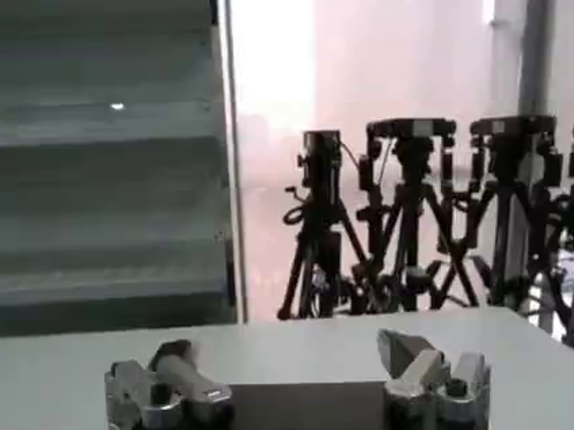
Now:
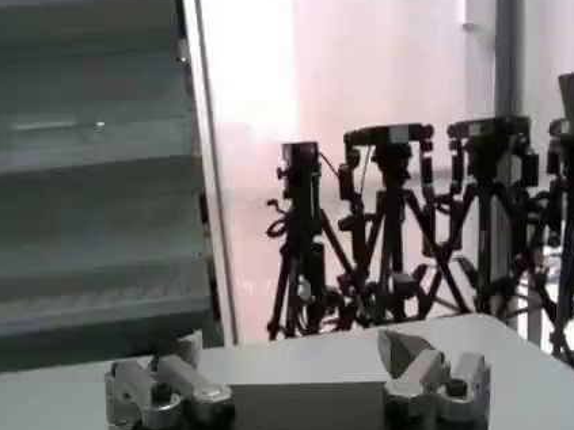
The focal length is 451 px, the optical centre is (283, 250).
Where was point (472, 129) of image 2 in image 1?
[496, 126]
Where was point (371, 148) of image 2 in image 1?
[392, 140]
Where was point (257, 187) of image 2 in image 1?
[273, 177]
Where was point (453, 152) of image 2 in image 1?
[475, 149]
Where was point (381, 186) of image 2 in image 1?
[401, 179]
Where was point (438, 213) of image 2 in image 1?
[456, 210]
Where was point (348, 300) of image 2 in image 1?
[360, 291]
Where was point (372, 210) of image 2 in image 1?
[390, 203]
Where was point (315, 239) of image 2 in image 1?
[332, 227]
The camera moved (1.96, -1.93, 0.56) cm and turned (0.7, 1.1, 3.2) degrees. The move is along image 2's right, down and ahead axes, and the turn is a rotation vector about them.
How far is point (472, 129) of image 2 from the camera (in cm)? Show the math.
In image 1: (496, 126)
Lens distortion: small
With the camera's turn undone = (496, 126) rotated by (-0.7, -1.1, -3.2) degrees = (478, 122)
Parallax in y = 122 - 129 = -7 px, too small to triangulate
Estimated depth ~ 122.6 cm
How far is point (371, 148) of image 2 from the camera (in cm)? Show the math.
In image 1: (392, 140)
Lens distortion: small
With the camera's turn undone = (392, 140) rotated by (-0.7, -1.1, -3.2) degrees = (376, 141)
Parallax in y = 141 - 148 = -7 px, too small to triangulate
Estimated depth ~ 129.8 cm
